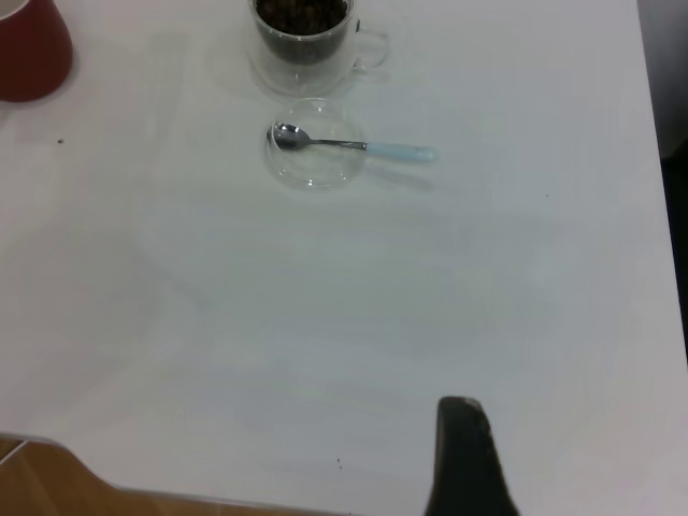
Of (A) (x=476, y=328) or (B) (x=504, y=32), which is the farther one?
(B) (x=504, y=32)

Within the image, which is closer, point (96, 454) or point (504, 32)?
point (96, 454)

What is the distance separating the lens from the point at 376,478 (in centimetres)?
44.6

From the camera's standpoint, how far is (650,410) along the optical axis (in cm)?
47.6

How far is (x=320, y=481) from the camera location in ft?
1.454

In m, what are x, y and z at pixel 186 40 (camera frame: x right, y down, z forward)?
(-0.140, -0.207, 0.609)

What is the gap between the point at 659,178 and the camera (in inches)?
22.34

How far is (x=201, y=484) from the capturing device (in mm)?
438

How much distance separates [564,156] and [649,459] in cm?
25.7

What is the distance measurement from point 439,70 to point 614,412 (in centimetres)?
33.3

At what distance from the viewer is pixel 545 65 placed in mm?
618

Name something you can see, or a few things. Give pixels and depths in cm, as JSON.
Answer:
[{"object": "spoon", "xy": [355, 145], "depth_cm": 56.4}]

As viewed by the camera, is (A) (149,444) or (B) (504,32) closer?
(A) (149,444)

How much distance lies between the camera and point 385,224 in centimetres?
53.3

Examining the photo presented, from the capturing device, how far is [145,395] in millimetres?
462

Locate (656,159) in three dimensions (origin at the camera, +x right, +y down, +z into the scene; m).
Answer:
(0.277, -0.092, 0.576)

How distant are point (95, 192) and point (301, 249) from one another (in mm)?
174

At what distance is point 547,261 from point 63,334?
0.374 metres
